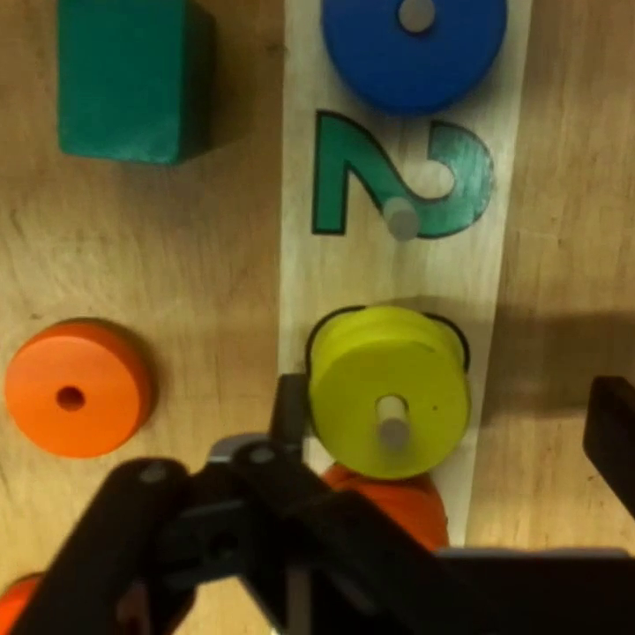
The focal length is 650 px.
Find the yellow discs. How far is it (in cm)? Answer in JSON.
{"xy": [348, 396], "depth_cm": 14.7}
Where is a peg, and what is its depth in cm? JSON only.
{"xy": [393, 431], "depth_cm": 14.4}
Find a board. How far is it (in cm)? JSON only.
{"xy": [339, 273], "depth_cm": 16.7}
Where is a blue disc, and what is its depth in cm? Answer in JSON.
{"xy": [376, 67], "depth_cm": 13.2}
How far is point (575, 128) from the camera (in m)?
0.16
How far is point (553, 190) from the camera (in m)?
0.16
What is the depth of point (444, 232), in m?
0.16
